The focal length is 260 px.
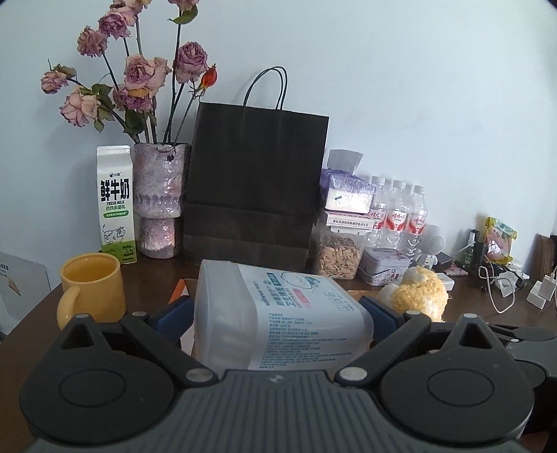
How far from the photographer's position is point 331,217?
478 mm

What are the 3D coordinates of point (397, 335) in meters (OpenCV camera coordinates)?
(0.040, 0.037, 0.077)

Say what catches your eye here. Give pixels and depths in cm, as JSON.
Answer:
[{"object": "plastic-wrapped tissue pack", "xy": [348, 192], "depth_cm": 48.9}, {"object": "yellow mug", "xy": [92, 287], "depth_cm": 26.8}, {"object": "black paper bag", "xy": [258, 181], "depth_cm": 49.9}, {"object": "milk carton", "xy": [115, 203], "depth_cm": 42.9}, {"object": "plush toy", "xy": [416, 291], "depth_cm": 18.4}]

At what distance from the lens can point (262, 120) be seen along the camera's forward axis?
0.48 meters

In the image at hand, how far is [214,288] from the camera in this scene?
117 millimetres

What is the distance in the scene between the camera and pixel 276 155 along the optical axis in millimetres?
488

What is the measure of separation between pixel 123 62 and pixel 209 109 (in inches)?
12.38

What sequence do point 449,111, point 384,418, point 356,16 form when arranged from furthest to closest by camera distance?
point 449,111 > point 356,16 > point 384,418

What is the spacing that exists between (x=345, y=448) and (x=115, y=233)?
0.53m

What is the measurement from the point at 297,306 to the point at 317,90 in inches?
22.44

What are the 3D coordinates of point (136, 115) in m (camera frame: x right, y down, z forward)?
(-0.274, -0.218, 0.426)

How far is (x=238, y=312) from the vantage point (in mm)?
104

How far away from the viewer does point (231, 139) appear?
0.48 m

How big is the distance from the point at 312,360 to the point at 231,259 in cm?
44.0

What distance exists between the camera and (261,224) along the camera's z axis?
1.706 feet

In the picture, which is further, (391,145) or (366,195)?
(391,145)

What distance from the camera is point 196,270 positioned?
0.51 meters
